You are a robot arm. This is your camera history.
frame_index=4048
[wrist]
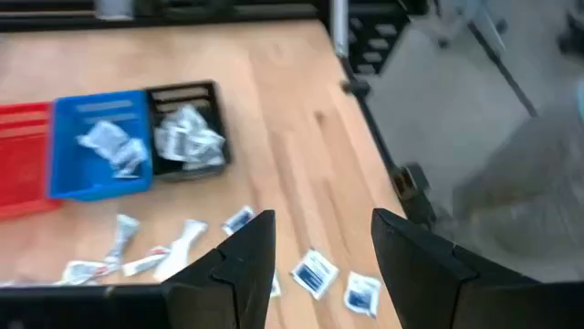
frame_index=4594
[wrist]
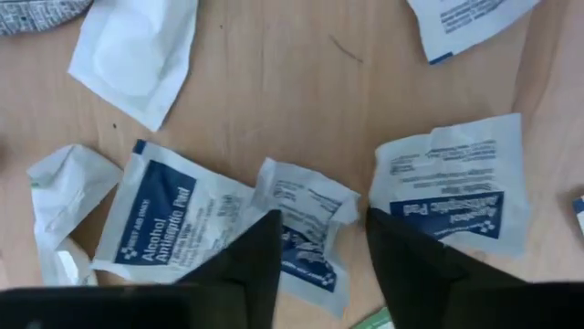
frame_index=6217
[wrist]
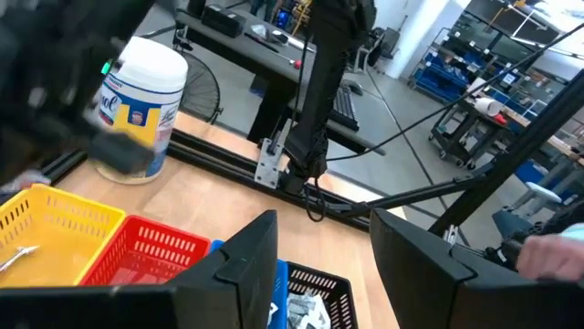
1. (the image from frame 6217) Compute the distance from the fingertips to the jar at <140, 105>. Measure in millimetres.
384 mm.
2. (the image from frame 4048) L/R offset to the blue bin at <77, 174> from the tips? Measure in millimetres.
312 mm left.
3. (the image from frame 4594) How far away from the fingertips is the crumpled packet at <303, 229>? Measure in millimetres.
13 mm.
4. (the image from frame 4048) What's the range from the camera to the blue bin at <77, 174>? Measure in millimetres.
406 mm.
